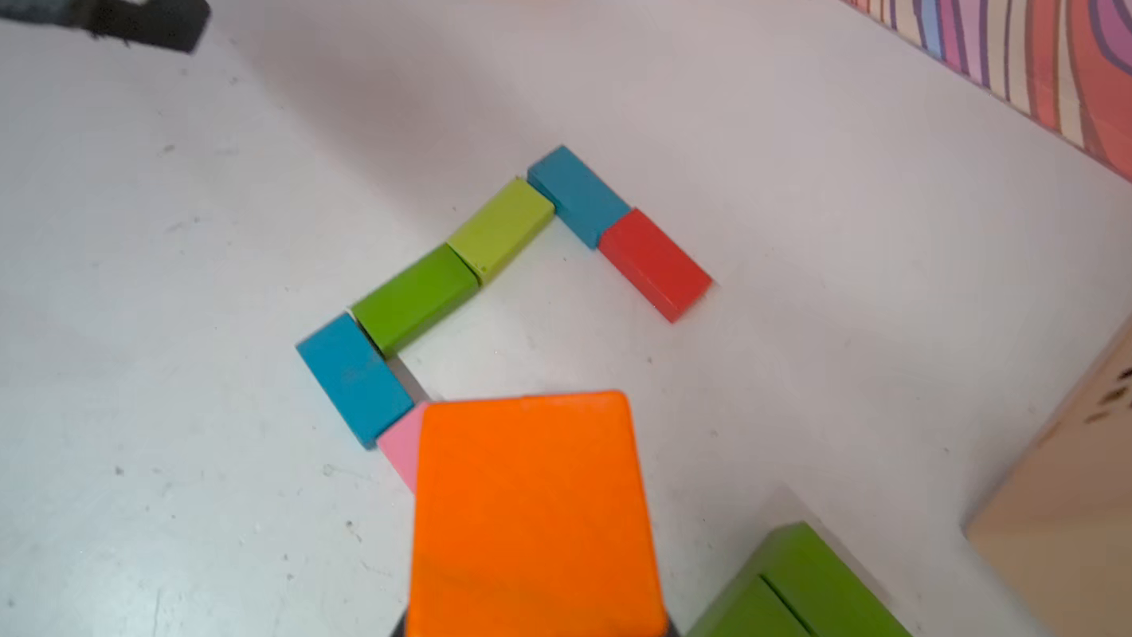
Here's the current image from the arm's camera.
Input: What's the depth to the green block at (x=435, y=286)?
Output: ~0.280 meters
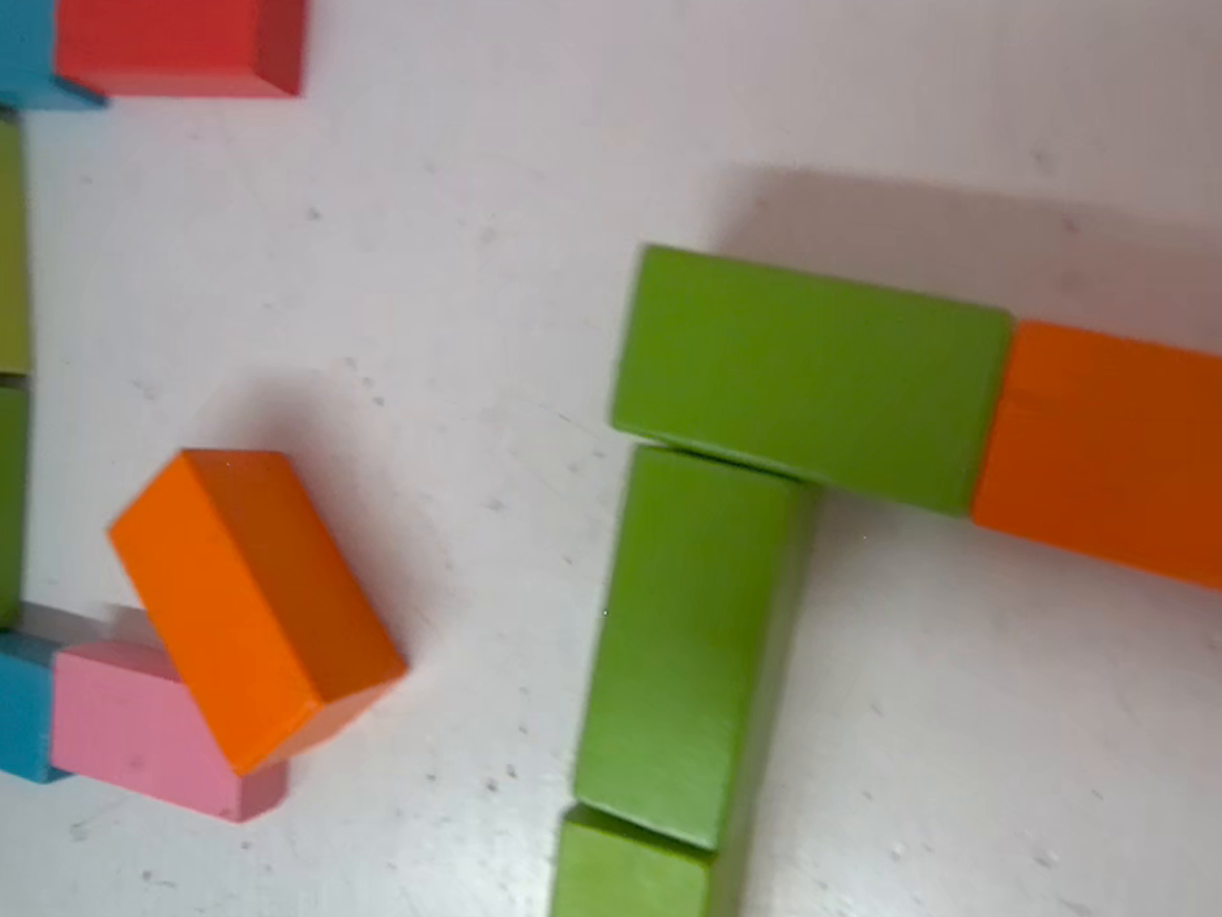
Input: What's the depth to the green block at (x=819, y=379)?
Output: ~0.139 meters
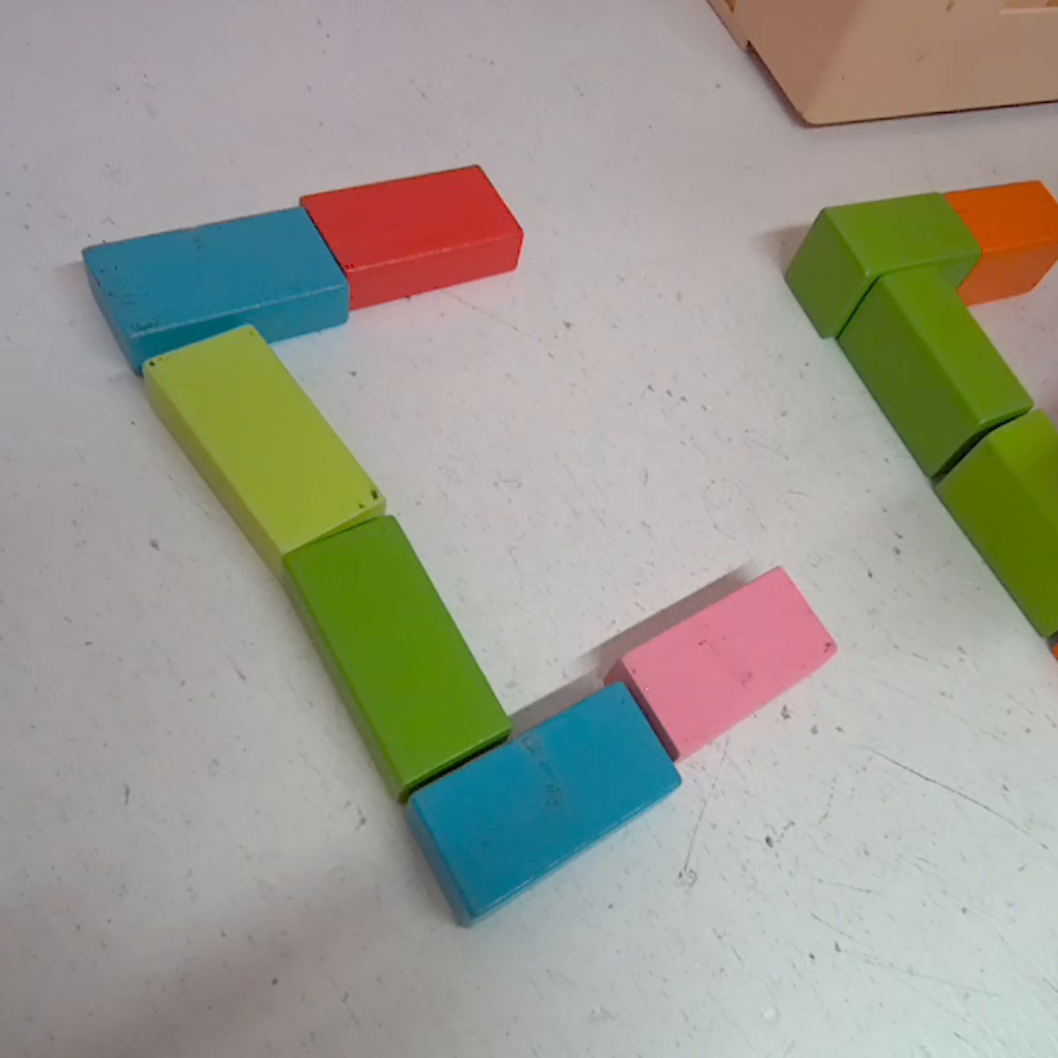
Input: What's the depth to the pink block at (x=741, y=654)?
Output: ~0.230 meters
